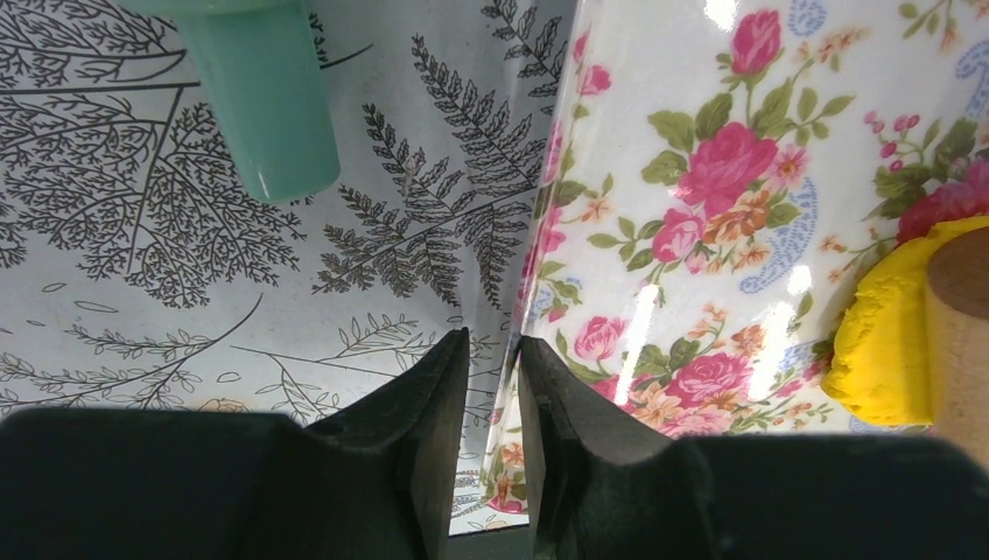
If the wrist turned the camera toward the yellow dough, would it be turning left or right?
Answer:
right
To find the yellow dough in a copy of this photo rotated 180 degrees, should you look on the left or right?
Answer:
left
